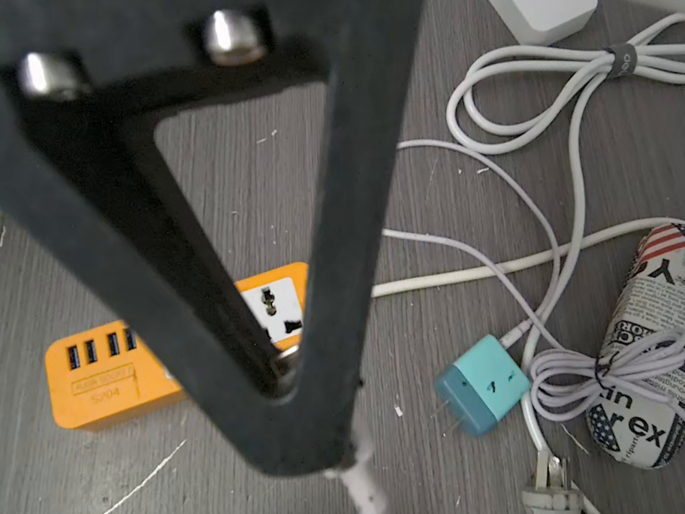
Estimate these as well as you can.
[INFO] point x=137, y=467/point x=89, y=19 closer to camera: point x=89, y=19
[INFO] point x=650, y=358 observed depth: 28.3 cm
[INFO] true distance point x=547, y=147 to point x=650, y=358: 16.4 cm
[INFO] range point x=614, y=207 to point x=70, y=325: 38.3 cm
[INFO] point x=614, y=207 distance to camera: 36.1 cm
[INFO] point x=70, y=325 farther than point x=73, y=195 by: 26.7 cm
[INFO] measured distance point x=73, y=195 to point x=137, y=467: 28.4 cm
